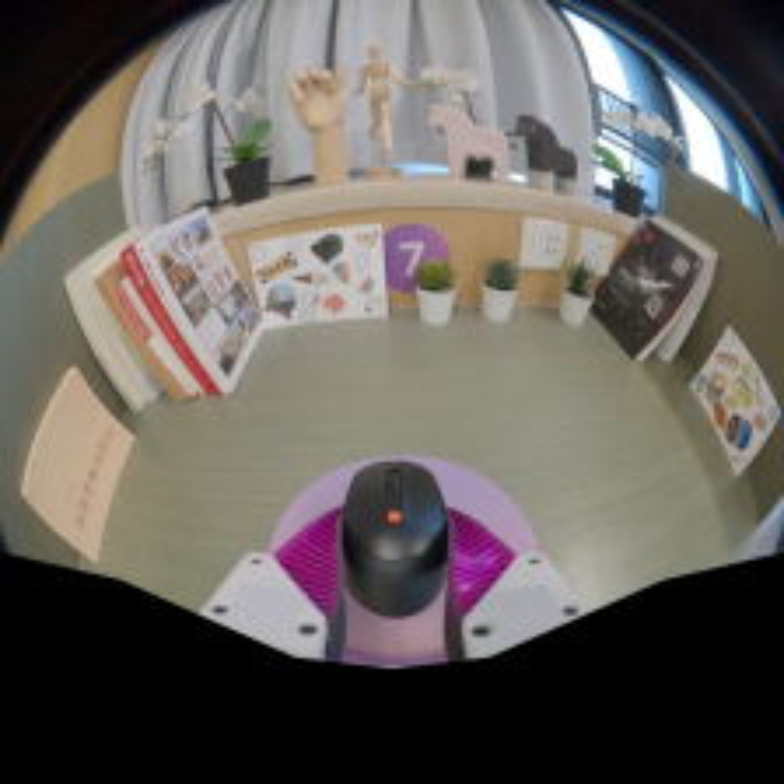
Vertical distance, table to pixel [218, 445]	0.0 centimeters.
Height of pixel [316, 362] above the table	0.0 centimeters.
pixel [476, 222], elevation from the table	15.0 centimeters.
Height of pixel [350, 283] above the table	6.0 centimeters.
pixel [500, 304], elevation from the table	3.2 centimeters.
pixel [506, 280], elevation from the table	6.9 centimeters.
